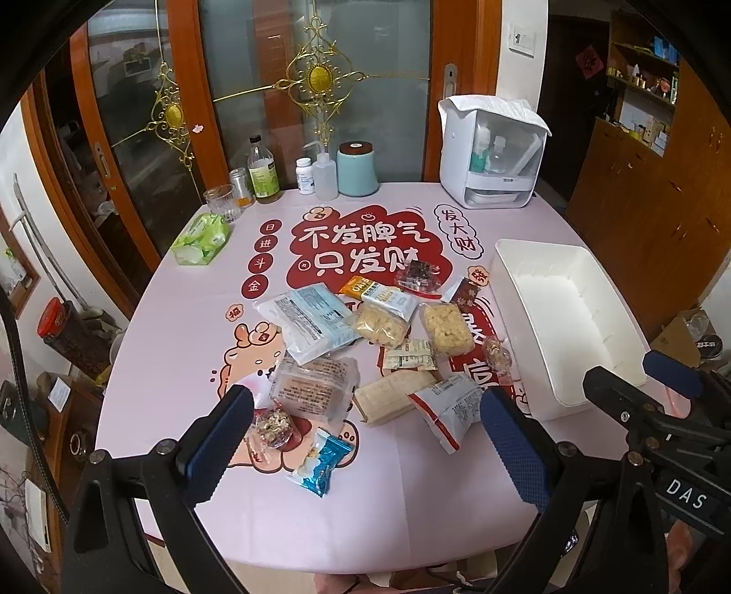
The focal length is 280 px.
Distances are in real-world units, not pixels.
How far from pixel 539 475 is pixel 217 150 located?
2.992 feet

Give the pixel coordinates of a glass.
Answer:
(219, 204)

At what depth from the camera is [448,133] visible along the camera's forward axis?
0.592 meters

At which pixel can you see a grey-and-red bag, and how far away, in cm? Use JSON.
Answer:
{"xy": [450, 405], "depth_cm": 31.2}

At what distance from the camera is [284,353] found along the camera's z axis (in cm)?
42.6

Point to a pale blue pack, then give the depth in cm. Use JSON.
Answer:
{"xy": [311, 322], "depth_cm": 41.4}

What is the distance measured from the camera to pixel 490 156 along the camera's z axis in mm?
585

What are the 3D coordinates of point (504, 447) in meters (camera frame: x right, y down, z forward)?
(0.052, 0.050, 0.085)

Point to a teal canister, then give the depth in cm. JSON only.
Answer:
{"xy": [357, 169], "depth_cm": 66.2}

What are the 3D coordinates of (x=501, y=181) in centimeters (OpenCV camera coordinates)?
(35.2, -32.8, 60.2)

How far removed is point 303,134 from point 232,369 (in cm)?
65.7

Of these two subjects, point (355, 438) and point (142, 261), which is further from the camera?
point (142, 261)

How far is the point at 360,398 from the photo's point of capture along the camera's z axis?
14.36 inches

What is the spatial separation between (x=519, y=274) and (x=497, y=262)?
0.103 m

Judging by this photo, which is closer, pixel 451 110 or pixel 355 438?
pixel 355 438

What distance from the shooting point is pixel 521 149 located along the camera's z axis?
0.558 m

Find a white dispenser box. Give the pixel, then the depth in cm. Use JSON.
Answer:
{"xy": [491, 158], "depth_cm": 58.7}

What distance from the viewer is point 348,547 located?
9.80 inches

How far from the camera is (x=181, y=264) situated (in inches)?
22.61

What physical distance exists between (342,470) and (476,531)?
19.5 centimetres

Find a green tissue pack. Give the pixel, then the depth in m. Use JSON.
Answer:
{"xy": [201, 238], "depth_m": 0.571}

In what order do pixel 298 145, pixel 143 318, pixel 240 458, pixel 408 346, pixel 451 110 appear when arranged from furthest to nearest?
1. pixel 298 145
2. pixel 451 110
3. pixel 143 318
4. pixel 408 346
5. pixel 240 458

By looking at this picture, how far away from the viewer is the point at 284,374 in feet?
1.187
